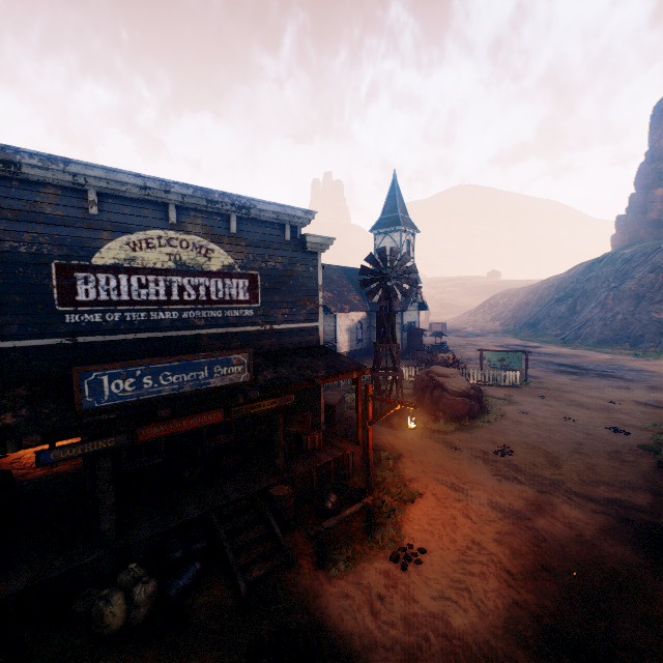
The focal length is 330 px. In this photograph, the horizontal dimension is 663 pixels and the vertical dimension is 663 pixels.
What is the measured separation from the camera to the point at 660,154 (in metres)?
61.9

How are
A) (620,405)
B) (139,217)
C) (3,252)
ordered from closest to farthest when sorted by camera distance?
(3,252), (139,217), (620,405)

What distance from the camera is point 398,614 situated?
20.3ft

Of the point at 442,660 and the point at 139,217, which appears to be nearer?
the point at 442,660

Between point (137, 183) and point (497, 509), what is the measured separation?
499 inches

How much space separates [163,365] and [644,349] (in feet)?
155

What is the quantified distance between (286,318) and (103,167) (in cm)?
615

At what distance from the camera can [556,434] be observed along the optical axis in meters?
14.3

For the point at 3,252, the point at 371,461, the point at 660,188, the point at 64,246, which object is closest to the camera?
the point at 3,252

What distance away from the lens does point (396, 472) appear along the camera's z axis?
11.3m

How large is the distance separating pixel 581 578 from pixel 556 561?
493 millimetres

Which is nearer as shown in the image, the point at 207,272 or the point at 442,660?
the point at 442,660

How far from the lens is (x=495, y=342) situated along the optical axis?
46.7 meters

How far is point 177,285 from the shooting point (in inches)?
351

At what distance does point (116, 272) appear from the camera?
8.01 meters

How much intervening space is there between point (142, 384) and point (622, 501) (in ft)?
42.7

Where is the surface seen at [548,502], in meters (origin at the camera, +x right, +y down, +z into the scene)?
(6.23, 4.93, 9.52)

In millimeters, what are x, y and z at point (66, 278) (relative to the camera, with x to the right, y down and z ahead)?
(-5913, -1192, 7406)

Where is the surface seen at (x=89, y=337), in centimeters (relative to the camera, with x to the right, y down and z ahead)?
(-563, 13, 771)

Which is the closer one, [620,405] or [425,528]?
[425,528]

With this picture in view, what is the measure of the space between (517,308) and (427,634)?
7086 centimetres

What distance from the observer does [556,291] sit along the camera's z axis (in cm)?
6191

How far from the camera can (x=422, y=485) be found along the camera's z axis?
1053cm
